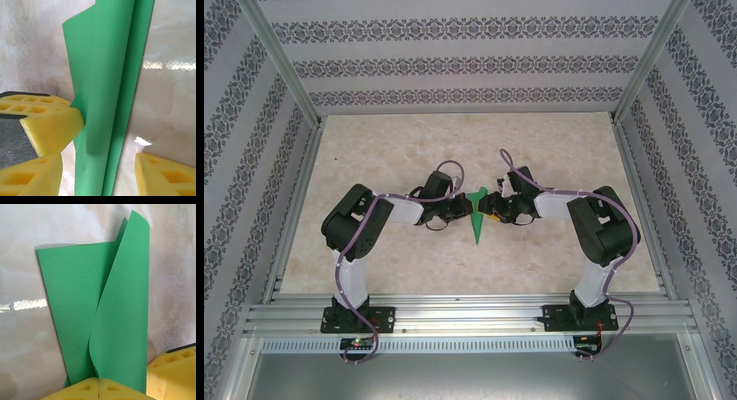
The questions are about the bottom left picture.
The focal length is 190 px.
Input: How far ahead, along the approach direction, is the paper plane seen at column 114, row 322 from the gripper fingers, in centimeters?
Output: Around 1.9 cm to go.
